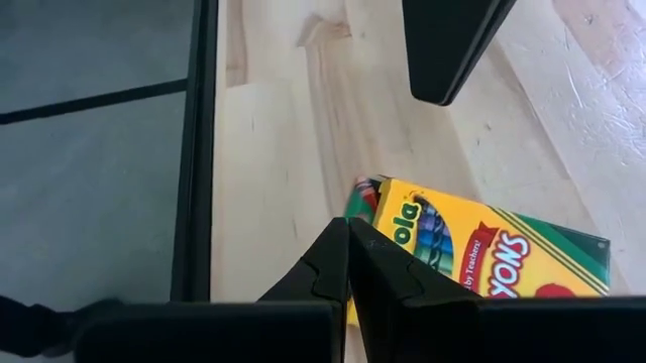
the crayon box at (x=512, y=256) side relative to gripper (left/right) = right
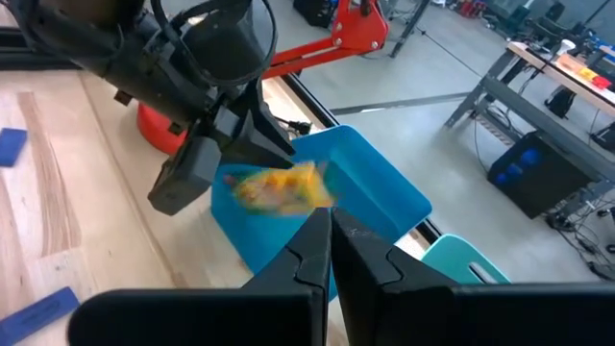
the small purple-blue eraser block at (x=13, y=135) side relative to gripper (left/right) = left
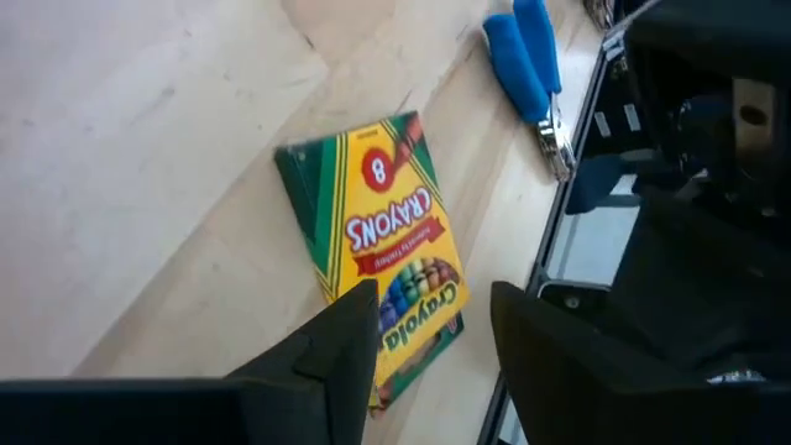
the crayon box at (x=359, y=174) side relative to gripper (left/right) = left
